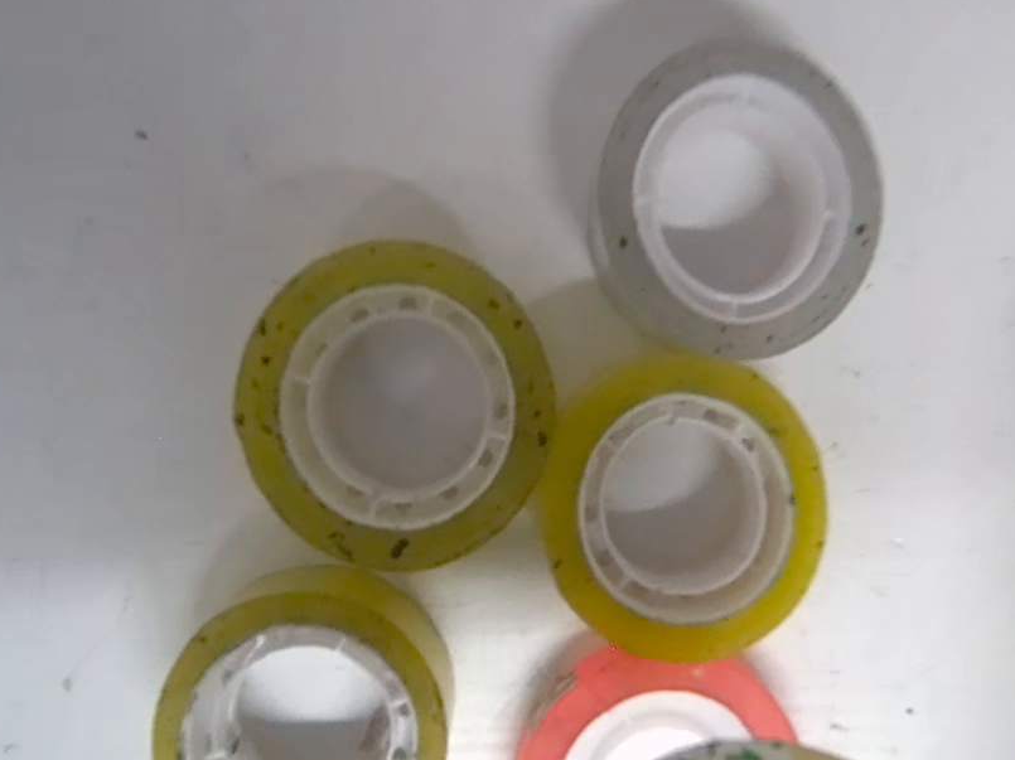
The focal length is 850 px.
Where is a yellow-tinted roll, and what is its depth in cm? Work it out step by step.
Pixel: (682, 606)
Edges: (656, 659), (716, 361)
Size in the image = sqrt((716 - 656)**2 + (659 - 361)**2) = 304 px
Actual size ~ 4.7 cm
Depth = focal length * actual size / size in the image = 850 * 4.7 / 304 = 13.1 cm
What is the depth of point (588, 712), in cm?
15.0
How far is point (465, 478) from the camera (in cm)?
13.7
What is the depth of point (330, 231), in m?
0.143
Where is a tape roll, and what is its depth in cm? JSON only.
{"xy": [396, 376], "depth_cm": 14.7}
